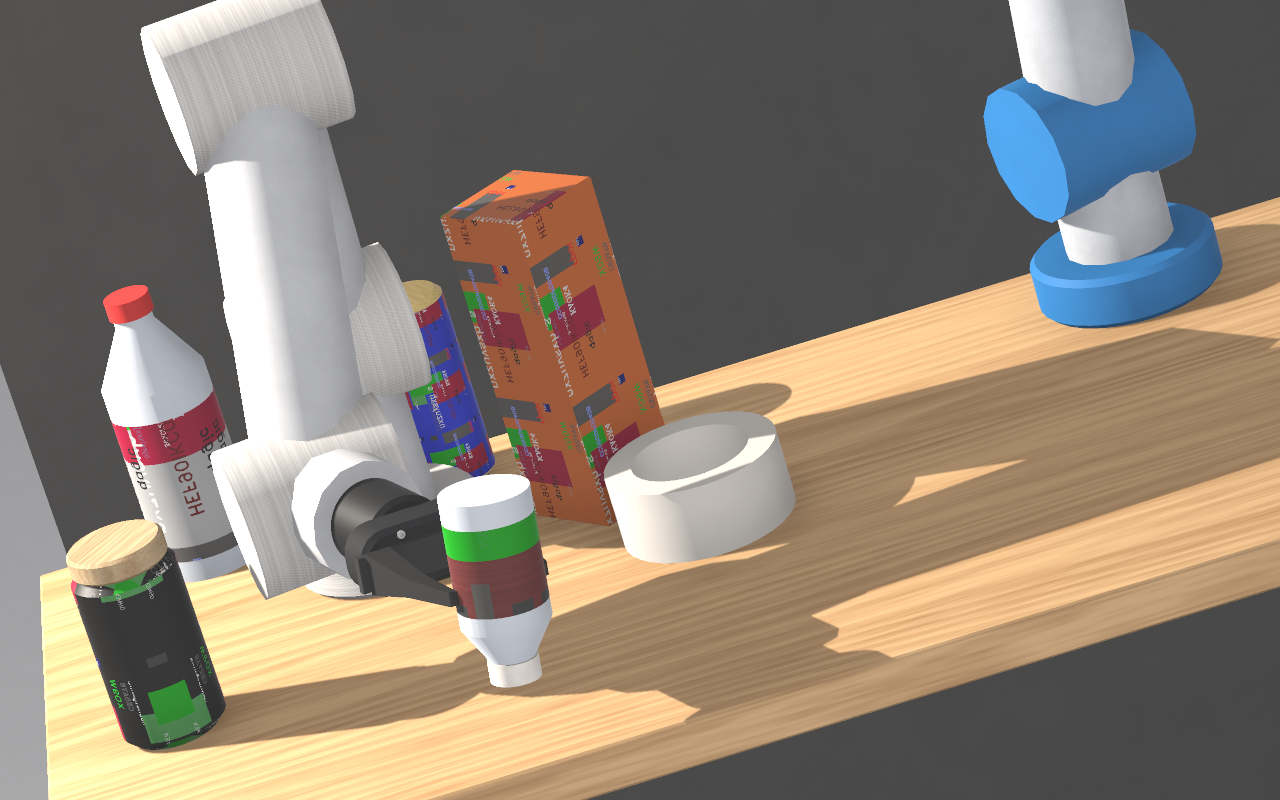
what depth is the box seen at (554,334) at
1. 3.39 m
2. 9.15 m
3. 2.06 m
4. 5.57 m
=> 1
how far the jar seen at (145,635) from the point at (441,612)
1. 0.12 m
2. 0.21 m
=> 2
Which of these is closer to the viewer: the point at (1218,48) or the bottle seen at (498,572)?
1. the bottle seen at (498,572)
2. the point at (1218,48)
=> 1
